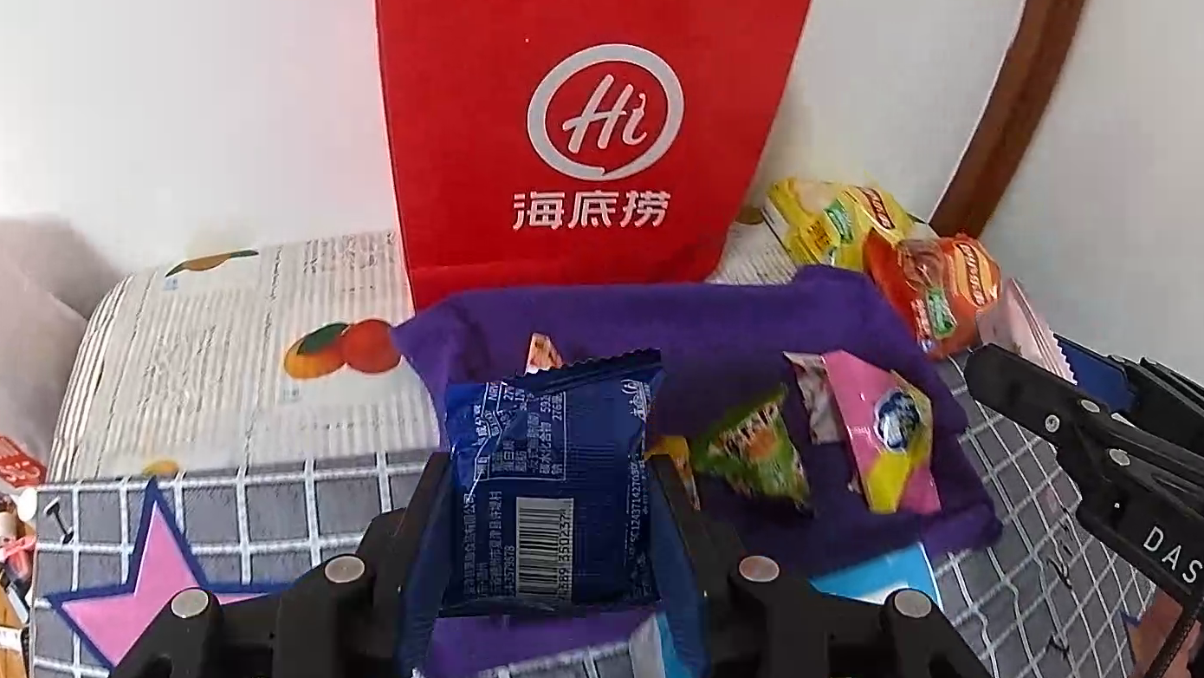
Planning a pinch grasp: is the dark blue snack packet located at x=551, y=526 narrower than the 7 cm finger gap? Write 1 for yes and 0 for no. 1
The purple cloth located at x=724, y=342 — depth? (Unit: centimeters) Approximately 35.3 cm
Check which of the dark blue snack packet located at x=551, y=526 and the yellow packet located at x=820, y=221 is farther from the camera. The yellow packet
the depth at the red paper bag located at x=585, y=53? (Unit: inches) Approximately 8.9 in
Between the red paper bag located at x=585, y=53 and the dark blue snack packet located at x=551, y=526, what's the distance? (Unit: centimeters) Approximately 21.2 cm
